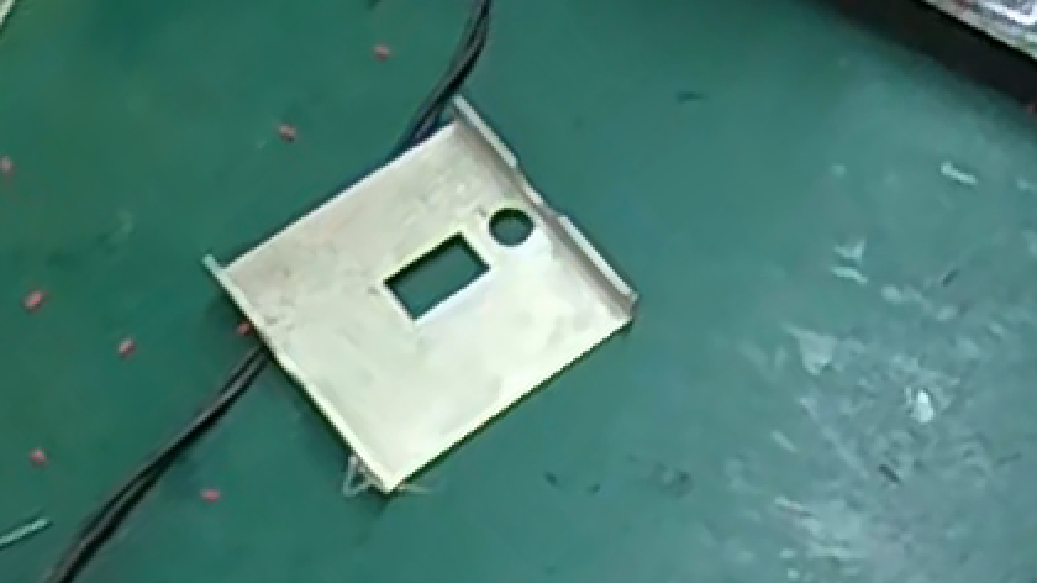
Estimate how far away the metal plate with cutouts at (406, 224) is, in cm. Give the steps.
Opposite edges: (301, 394), (557, 209)
True size ~ 6.9 cm
Size in pixels = sqrt((557 - 301)**2 + (394 - 209)**2) = 316 px
Focal length ~ 1510 px
Distance from the camera = focal length * true size / size in pixels = 1510 * 6.9 / 316 = 33.0 cm
